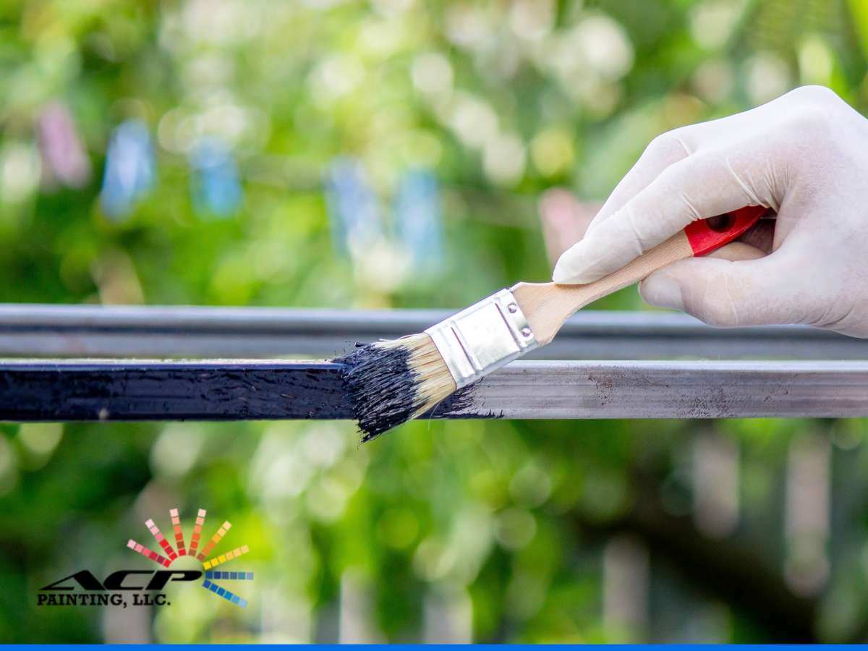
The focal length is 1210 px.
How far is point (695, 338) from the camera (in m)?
0.551
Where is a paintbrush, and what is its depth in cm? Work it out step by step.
Pixel: (500, 330)
Opposite edges: (351, 400), (764, 209)
Apparent span = √((764 - 351)² + (400 - 209)²) = 455 px
Physical span ≈ 16.5 cm
Depth = focal length × physical span / apparent span = 1210 × 16.5 / 455 = 43.9 cm
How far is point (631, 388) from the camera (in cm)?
43.1
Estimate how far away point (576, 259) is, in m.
0.454
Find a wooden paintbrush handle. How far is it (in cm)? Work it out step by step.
Pixel: (676, 247)
Opposite edges: (526, 317), (764, 209)
Apparent span = √((764 - 526)² + (317 - 209)²) = 261 px
Physical span ≈ 10.1 cm
Depth = focal length × physical span / apparent span = 1210 × 10.1 / 261 = 46.8 cm
